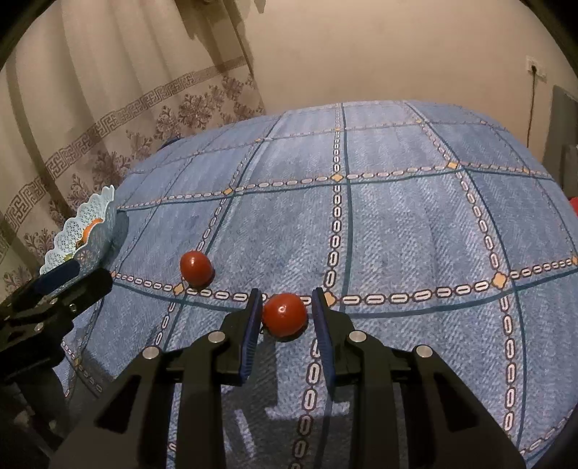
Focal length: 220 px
Q: From where this photo was taken, how far away is the red tomato at pixel (x=284, y=313), in mm? No need to be exact. Number only.
A: 120
Q: Checking: how far is the spot at (x=417, y=302) from my camera right now, in mm? No need to be exact. Number only.
A: 118
Q: Please determine whether the spot at (x=275, y=65) is closer to the camera than the spot at (x=448, y=255).
A: no
Q: Depth reading at the spot at (x=247, y=142), in mm? No need to be exact. Number only.
A: 340
Q: How much distance separates the camera from the spot at (x=350, y=286), in mm? No need to be exact. Number only.
A: 141
Q: Depth-wise, the spot at (x=117, y=186) or the spot at (x=413, y=354): which comes first?
A: spot at (x=413, y=354)
